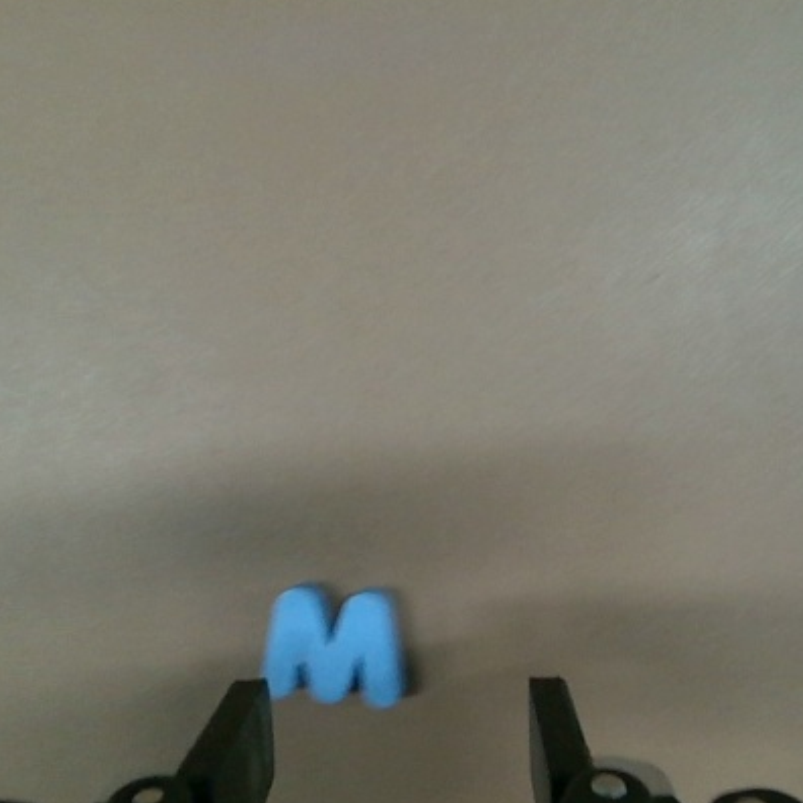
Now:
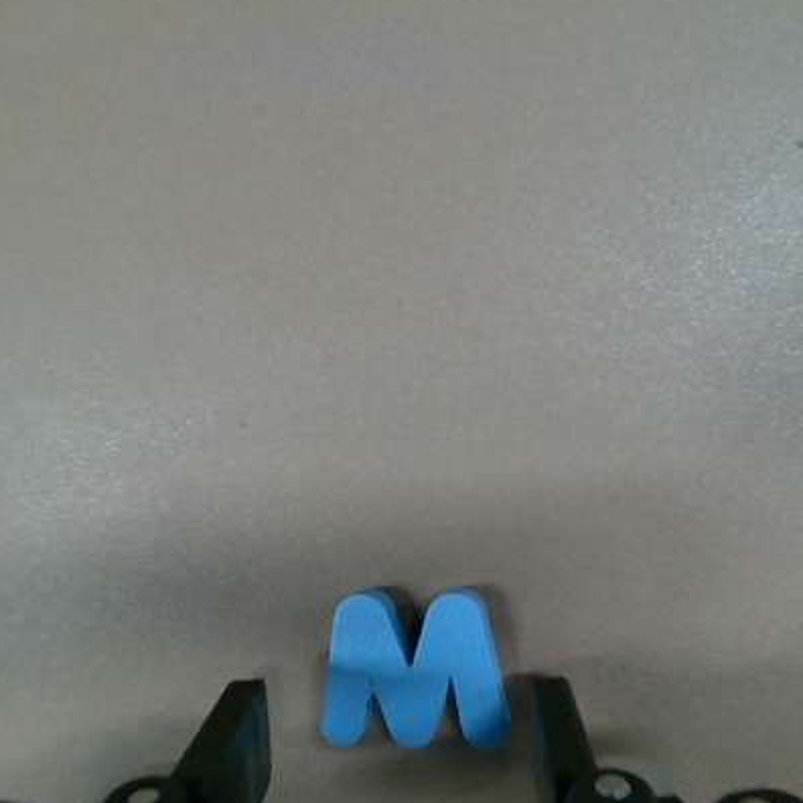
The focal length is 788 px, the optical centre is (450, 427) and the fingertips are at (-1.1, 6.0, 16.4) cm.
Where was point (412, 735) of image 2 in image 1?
[327, 694]
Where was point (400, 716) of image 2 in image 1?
[320, 680]
